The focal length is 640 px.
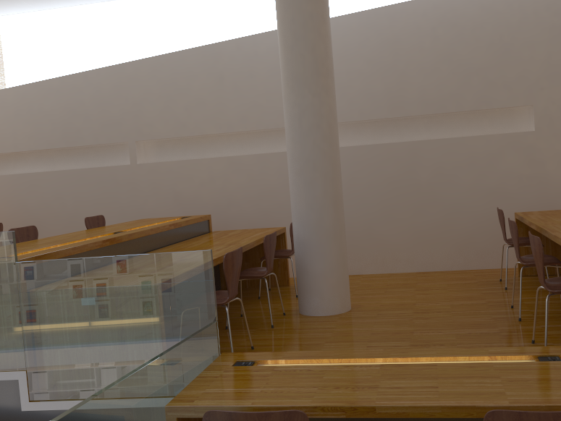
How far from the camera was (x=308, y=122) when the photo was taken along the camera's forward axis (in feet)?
16.3

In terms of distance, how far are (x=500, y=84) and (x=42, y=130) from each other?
516 cm

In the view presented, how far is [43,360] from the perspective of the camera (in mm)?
3536

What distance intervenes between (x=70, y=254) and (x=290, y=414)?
231 centimetres

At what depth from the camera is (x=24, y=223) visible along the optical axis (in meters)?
7.74

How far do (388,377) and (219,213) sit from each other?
4625mm

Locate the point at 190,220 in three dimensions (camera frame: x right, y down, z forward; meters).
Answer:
(-0.84, 0.10, 6.08)

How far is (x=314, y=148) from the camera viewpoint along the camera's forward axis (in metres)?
4.98

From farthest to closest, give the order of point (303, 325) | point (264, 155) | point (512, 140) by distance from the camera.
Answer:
point (264, 155) → point (512, 140) → point (303, 325)

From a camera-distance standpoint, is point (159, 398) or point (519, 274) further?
point (519, 274)

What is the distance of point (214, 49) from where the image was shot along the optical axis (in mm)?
7063

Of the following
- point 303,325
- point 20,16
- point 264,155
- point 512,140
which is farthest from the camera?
point 20,16

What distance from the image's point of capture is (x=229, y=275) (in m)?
3.92

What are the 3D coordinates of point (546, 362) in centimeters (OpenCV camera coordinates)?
(116, 66, 277)

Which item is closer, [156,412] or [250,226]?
[156,412]

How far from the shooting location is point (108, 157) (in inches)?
302

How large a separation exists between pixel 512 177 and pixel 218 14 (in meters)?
3.63

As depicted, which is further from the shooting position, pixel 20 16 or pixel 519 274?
pixel 20 16

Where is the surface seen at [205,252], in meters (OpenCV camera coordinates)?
(-0.39, 0.22, 3.36)

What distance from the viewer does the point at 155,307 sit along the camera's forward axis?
3420 mm

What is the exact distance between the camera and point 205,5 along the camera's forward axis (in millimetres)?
7177

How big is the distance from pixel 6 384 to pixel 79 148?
4358 millimetres

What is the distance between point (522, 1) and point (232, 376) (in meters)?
5.14
